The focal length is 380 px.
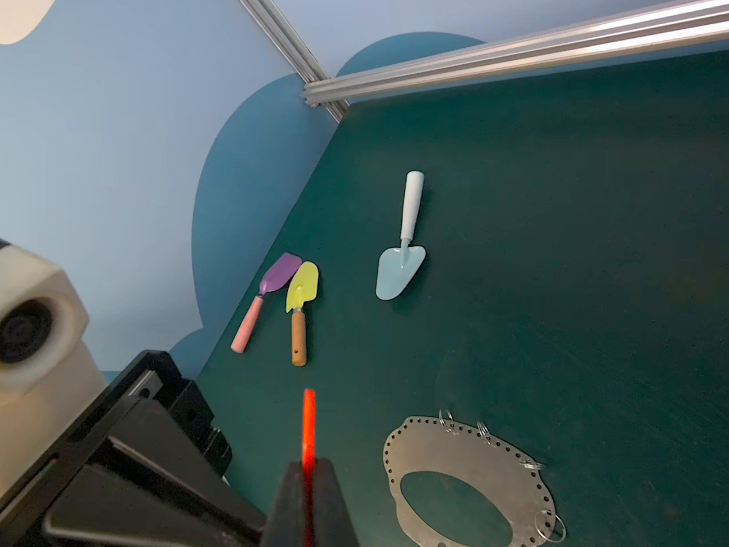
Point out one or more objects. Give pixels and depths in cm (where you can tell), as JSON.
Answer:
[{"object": "keyring", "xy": [486, 432]}, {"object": "dark green table", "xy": [637, 245], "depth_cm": 42.5}]

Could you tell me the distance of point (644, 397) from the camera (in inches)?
14.57

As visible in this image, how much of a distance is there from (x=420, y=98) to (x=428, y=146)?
4.95 inches

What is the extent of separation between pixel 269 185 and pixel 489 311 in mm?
534

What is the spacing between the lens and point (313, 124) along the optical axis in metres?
0.856

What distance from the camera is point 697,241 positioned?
15.80 inches

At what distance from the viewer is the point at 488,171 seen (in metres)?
0.563

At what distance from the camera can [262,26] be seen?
2.358 ft

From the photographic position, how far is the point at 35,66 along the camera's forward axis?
482 millimetres

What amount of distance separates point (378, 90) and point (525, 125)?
0.868ft

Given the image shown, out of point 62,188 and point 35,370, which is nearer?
point 35,370

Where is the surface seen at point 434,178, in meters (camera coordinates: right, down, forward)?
(0.102, -0.141, 0.614)

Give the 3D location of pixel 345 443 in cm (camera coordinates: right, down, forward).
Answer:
(-2.8, 20.3, 49.6)

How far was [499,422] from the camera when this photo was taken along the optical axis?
0.418 m

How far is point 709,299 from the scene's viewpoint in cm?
37.7

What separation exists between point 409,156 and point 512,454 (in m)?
0.451

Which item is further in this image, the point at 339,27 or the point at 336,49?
the point at 336,49

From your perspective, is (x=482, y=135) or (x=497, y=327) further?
(x=482, y=135)
